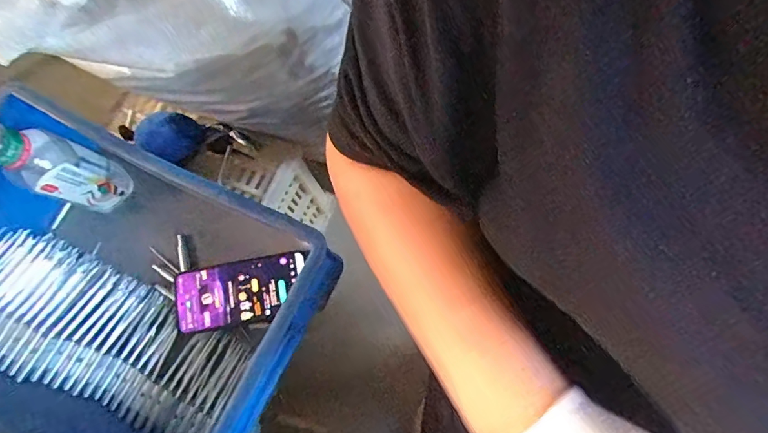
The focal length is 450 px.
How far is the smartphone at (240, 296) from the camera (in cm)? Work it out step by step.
Opposite edges: (174, 287), (304, 266)
Real span across the line of sight ≈ 16.1 cm
Span in pixels = √((304 − 174)² + (287 − 266)²) = 132 px
Distance = focal length × real span ÷ span in pixels = 450 × 16.1 ÷ 132 = 54.9 cm
